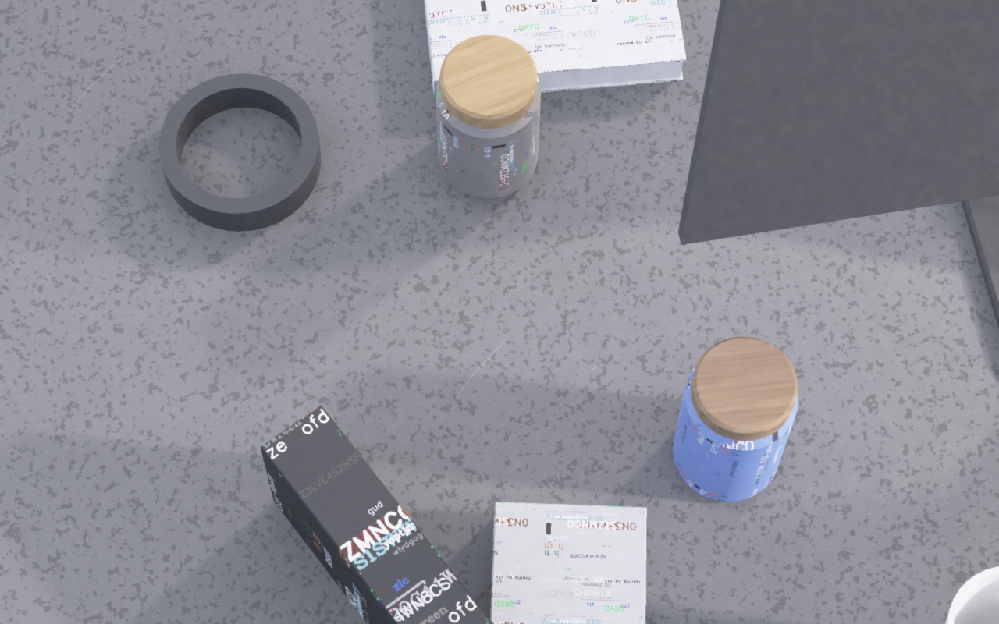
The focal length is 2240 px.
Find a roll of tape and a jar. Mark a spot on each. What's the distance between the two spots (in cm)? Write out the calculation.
Roll of tape: pixel (222, 100), depth ~ 137.8 cm
Jar: pixel (488, 116), depth ~ 127.4 cm
Difference across the image ~ 16.5 cm
Depth difference = 137.8 - 127.4 = 10.4 cm
Total distance = sqrt(difference across the image**2 + depth difference**2) = sqrt(16.5**2 + 10.4**2) = 19.5 cm
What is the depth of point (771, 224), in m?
1.216
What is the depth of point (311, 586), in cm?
126.2
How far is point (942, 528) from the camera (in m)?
1.280
